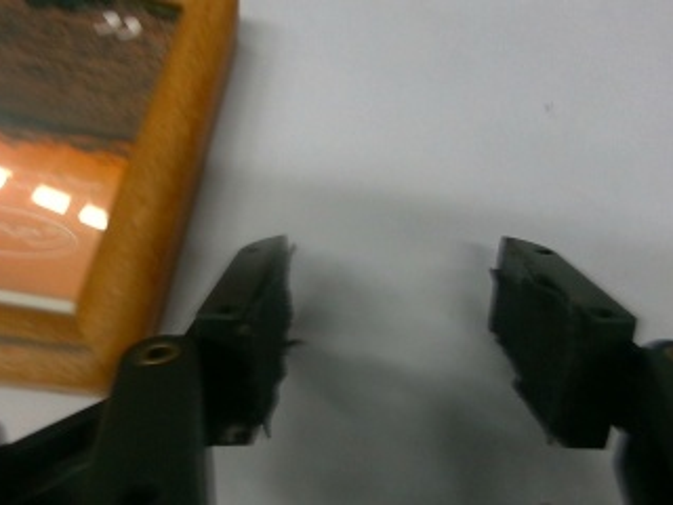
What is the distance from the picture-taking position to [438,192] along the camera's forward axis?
126mm

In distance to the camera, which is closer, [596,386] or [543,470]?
[596,386]

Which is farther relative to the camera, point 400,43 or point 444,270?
point 400,43

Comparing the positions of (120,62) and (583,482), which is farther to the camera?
(120,62)

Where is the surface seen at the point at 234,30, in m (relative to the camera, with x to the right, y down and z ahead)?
(-0.031, -0.067, 0.138)

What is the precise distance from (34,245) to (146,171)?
1.10 inches

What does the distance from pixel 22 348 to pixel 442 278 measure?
96 millimetres

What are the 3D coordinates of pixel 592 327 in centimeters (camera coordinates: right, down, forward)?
(3.7, 1.1, 6.6)

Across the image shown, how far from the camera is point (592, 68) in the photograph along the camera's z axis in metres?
0.145

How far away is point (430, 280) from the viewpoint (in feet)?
0.375

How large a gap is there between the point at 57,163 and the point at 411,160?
0.090 metres

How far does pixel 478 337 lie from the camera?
0.108 meters

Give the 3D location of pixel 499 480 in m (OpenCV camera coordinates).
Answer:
(0.034, 0.048, 0.095)

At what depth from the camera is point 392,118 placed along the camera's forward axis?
0.451ft

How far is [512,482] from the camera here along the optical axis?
9.4 centimetres

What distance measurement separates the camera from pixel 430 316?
11.0 cm

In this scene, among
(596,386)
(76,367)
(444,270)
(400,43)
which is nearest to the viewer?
(596,386)

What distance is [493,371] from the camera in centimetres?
10.4

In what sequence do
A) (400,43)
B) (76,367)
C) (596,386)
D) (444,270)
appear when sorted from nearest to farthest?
(596,386), (76,367), (444,270), (400,43)

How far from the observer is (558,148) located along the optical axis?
0.132 m

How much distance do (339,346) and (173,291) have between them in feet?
0.140

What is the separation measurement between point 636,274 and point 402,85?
86mm

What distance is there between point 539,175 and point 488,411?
0.067 m
